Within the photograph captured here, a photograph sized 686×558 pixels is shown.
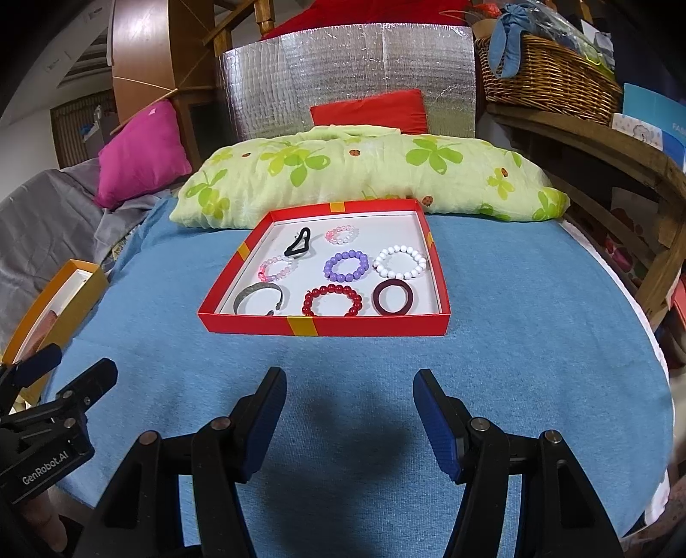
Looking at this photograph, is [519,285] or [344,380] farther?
[519,285]

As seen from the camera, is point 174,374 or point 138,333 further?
point 138,333

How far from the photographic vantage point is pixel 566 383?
178mm

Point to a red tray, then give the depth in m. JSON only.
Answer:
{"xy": [369, 329], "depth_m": 0.245}

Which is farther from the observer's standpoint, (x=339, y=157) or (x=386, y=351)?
(x=339, y=157)

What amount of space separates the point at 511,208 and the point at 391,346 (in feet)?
1.184

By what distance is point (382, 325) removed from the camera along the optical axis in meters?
0.240

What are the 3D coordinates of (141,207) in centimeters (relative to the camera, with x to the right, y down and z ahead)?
(-64.8, -29.8, 60.2)

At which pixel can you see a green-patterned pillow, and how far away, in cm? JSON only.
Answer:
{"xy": [360, 172], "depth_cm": 39.6}

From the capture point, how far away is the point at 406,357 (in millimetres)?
230

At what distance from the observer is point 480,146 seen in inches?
15.64

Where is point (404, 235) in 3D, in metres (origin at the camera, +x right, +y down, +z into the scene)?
(0.085, -0.100, 0.377)

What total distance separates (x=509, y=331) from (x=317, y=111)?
38.33 inches

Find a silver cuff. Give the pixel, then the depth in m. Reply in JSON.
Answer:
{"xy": [260, 298], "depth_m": 0.308}

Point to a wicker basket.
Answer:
(549,77)

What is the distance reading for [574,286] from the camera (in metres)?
0.272

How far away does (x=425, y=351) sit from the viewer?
0.233 meters

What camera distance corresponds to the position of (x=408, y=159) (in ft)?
1.260

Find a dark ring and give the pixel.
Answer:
(393, 296)

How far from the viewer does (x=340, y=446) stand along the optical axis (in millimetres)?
178

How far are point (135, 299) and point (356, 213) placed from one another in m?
0.426

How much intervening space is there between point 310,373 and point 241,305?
13.5 cm
